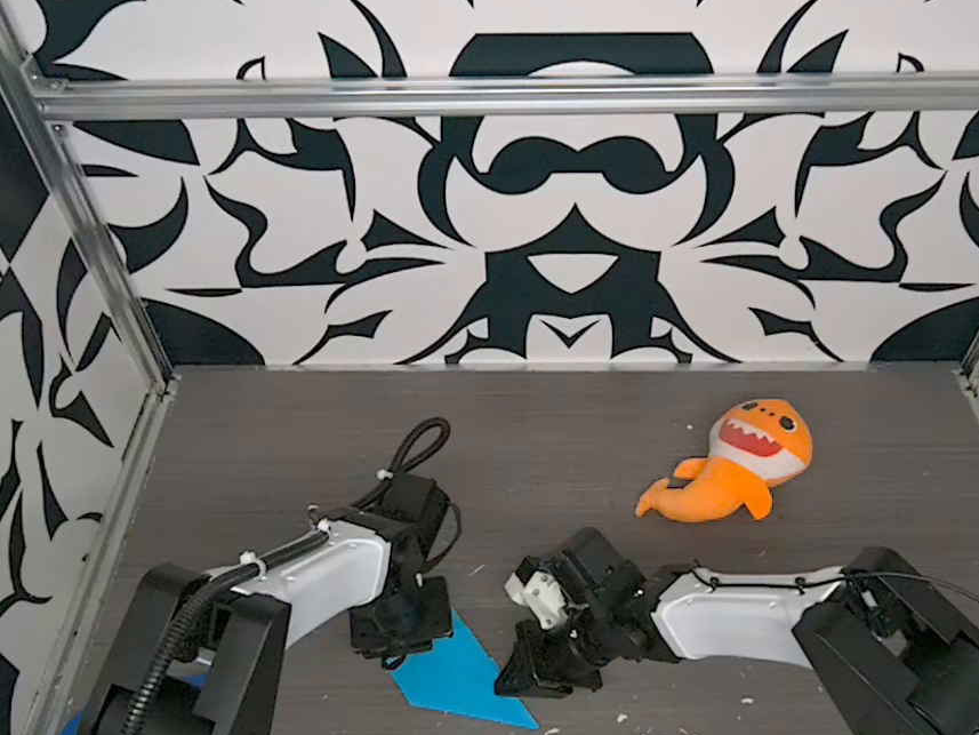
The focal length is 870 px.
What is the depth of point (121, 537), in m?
1.098
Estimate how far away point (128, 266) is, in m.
1.155
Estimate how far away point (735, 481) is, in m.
1.047
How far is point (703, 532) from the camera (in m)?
1.070
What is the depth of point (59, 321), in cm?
104.8
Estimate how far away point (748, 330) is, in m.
1.252
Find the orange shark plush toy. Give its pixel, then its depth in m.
(754, 445), 1.048 m
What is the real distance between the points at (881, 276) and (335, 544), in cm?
86.8
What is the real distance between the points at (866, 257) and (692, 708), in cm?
65.0
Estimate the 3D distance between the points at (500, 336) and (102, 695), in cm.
84.0
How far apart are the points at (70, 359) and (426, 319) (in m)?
0.455
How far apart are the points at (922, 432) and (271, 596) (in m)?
0.989
